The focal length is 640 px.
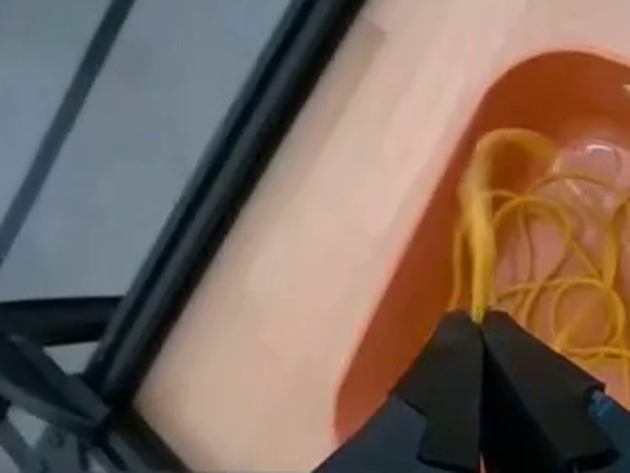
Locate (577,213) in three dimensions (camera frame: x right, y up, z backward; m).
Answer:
(0.095, 0.008, -0.219)

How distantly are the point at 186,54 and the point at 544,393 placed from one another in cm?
150.2

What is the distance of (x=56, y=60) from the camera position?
1708 mm

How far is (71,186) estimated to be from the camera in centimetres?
166.4

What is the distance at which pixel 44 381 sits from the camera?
32.0 centimetres

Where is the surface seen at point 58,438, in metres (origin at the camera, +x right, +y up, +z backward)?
(-0.121, -0.097, -0.327)

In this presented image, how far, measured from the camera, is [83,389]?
320mm

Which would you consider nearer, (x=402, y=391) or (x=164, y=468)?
(x=402, y=391)

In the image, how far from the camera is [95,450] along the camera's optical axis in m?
0.318

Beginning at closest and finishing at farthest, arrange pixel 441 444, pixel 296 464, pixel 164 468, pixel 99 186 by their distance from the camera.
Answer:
pixel 441 444
pixel 296 464
pixel 164 468
pixel 99 186

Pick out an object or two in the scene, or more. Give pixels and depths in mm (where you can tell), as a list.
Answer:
- yellow rubber band (477, 245)
- orange basket (611, 274): 211 mm

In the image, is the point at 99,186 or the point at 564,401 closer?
the point at 564,401

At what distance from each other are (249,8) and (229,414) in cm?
123.0

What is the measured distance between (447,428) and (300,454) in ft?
0.766

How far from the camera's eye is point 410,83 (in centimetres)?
26.1

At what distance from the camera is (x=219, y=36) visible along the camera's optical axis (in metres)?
1.434

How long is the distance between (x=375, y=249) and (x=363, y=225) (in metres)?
0.012

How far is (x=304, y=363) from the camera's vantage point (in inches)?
11.22
